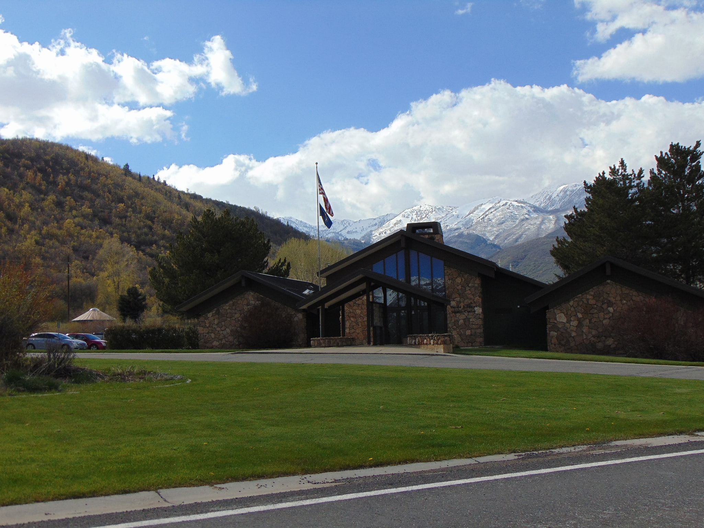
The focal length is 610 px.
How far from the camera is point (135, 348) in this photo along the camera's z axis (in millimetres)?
35531

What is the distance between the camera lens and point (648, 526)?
5117 mm

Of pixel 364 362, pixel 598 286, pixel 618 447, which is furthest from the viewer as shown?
pixel 598 286

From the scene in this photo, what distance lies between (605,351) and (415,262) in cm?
1064

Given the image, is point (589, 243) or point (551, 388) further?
point (589, 243)

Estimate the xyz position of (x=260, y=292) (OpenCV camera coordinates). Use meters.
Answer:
(-5.08, 1.58, 34.22)

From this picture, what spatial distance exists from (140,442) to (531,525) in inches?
192

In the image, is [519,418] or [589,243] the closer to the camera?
[519,418]

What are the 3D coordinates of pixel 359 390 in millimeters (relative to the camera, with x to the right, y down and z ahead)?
(144, 2592, 12539)

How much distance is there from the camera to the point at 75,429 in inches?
326

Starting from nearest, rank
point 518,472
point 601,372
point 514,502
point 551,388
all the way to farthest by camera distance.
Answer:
point 514,502 < point 518,472 < point 551,388 < point 601,372

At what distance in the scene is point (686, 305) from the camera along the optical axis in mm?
27844

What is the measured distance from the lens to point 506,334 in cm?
3303

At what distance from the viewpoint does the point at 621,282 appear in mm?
28797

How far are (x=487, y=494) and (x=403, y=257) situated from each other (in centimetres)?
2784

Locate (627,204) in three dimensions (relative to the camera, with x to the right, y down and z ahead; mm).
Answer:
(18325, -3967, 40875)

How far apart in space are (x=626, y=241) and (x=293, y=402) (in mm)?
35195

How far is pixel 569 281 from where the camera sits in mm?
29234

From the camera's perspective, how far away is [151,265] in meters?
79.6

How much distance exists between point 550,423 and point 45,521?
720 cm

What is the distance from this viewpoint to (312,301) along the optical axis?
3102 cm

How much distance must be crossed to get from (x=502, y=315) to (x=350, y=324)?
27.0 feet

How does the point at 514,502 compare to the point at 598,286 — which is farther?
the point at 598,286
